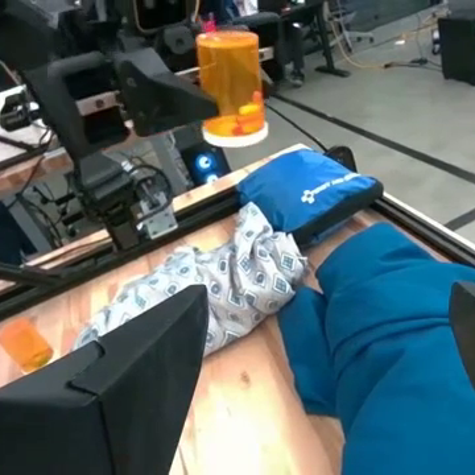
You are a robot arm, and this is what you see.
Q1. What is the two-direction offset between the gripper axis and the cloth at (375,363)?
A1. The alignment correction needed for the cloth at (375,363) in the end effector's frame is 5.0 centimeters to the right and 15.9 centimeters down.

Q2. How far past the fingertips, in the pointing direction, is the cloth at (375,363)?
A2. The fingertips would draw even with the cloth at (375,363) after a forward move of 18.9 centimeters.

